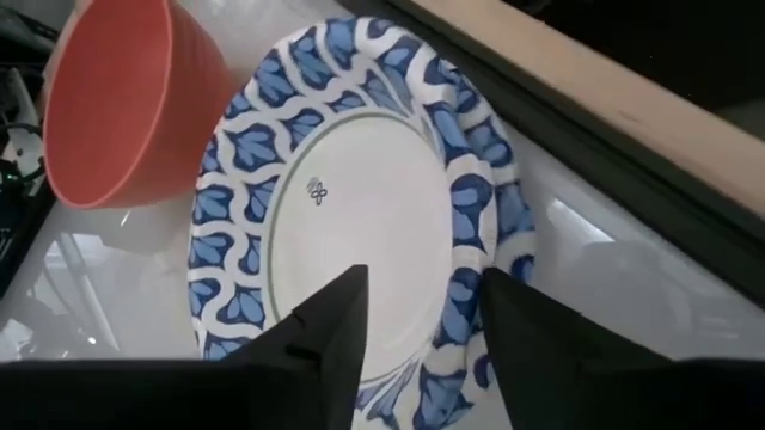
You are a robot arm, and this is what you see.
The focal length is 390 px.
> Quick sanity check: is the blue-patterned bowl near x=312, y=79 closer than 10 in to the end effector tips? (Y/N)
Y
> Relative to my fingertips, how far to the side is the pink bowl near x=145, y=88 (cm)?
19.9 left
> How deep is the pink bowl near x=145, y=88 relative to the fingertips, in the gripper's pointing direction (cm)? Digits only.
21.9
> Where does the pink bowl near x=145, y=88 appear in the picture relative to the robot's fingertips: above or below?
above
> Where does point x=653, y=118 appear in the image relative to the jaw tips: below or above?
above
